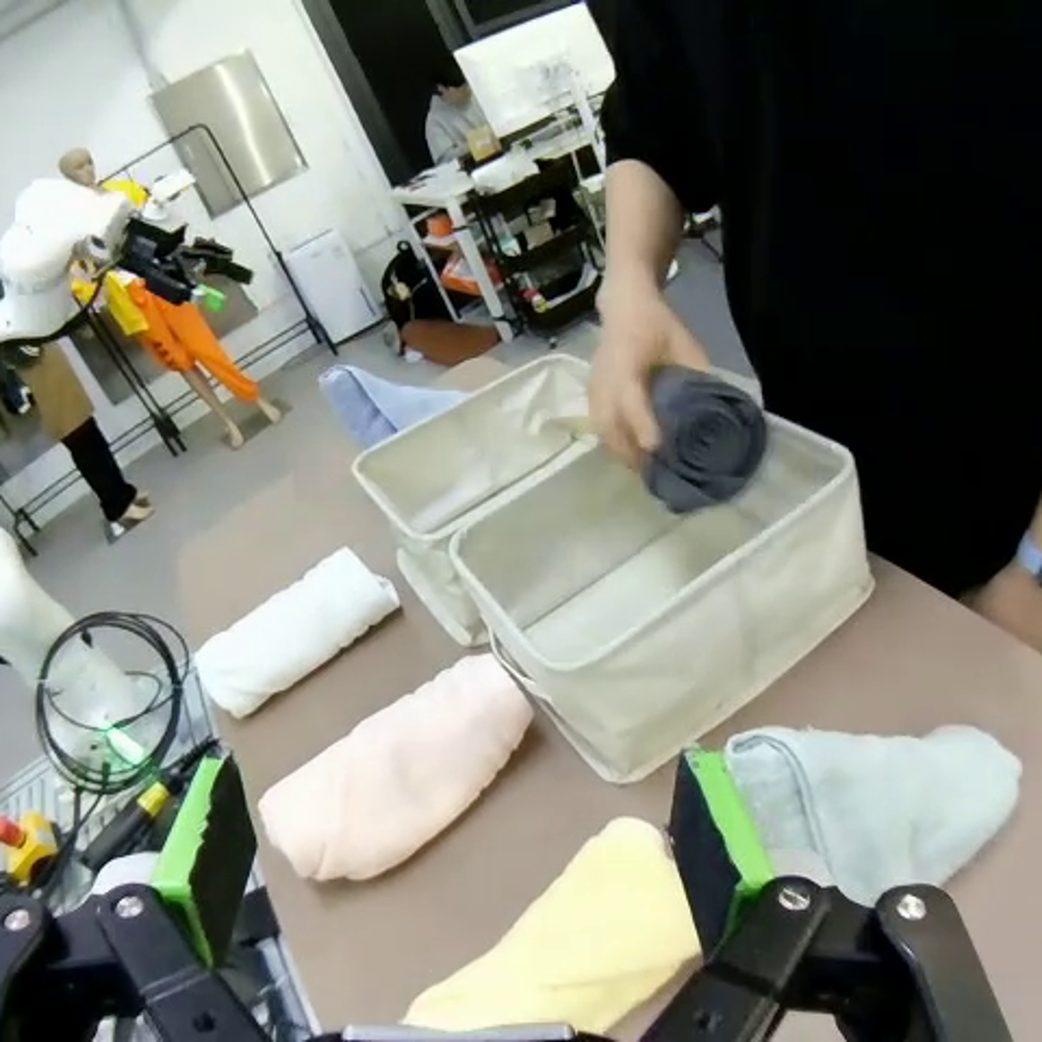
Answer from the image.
In the real world, how wide is the pink towel near column 367, row 802?
=> Around 4.2 in across.
Estimate how far from the lens the yellow towel near column 608, row 934 is.
=> The depth is 16.8 in.
